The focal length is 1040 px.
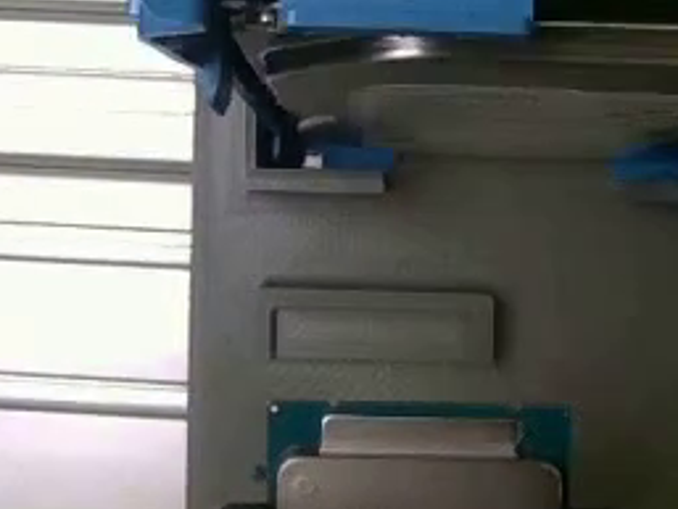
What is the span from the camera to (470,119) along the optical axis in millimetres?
178

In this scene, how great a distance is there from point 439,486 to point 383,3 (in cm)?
7.1

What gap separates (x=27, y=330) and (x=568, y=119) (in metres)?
0.16

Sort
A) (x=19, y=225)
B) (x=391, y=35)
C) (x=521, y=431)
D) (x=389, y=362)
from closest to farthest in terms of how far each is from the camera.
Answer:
(x=391, y=35)
(x=521, y=431)
(x=389, y=362)
(x=19, y=225)

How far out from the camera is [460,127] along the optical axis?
18.9cm

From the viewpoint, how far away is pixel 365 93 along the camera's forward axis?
0.470 feet

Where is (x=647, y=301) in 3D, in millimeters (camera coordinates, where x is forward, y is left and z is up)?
(259, -77, -12)

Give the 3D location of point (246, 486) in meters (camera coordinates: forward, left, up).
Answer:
(0.261, 0.023, -0.058)

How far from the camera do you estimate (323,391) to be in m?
0.25

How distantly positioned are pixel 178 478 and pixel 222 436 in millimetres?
20

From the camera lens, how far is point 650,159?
0.811ft

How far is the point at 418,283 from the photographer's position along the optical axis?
25.9 centimetres

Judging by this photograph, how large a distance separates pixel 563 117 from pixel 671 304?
0.347ft

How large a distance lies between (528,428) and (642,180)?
0.12m

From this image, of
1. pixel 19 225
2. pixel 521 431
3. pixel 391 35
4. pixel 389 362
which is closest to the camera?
pixel 391 35

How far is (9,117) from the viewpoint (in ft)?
0.88

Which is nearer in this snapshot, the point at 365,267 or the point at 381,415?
the point at 381,415

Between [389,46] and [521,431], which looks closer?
[389,46]

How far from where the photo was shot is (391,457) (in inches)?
5.78

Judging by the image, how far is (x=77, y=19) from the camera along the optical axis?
26.6cm

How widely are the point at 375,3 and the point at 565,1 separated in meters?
0.02

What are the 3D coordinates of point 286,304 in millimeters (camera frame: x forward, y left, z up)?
(252, 13, -12)

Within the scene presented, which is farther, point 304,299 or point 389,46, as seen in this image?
point 304,299
